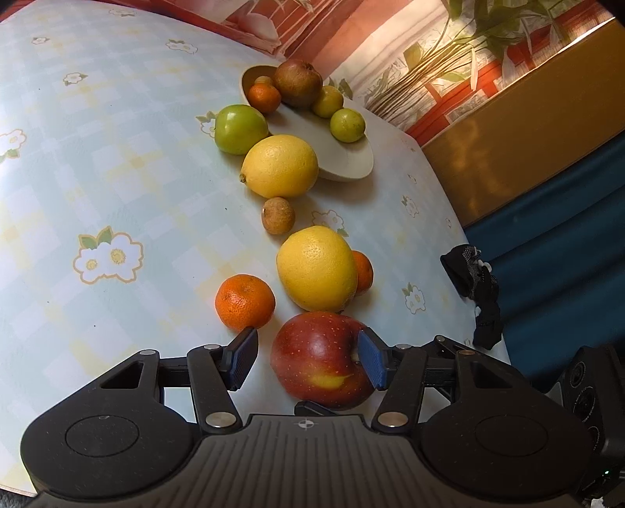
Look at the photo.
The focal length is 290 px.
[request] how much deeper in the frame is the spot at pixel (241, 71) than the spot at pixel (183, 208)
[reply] Relative to the spot at pixel (183, 208), the spot at pixel (241, 71) is further back by 13 centimetres.
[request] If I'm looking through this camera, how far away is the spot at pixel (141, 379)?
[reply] The spot at pixel (141, 379) is at a depth of 7 centimetres.
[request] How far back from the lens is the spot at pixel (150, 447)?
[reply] From the viewpoint of this photo, the spot at pixel (150, 447) is 5 centimetres away.
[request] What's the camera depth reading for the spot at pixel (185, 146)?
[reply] The camera sees the spot at pixel (185, 146) at a depth of 22 centimetres.
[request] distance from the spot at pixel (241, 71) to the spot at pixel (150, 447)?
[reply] The direct distance between the spot at pixel (241, 71) and the spot at pixel (150, 447) works out to 41 centimetres.
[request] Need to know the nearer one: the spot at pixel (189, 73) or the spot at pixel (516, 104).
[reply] Looking at the spot at pixel (189, 73) and the spot at pixel (516, 104), what sits nearer the lens is the spot at pixel (189, 73).
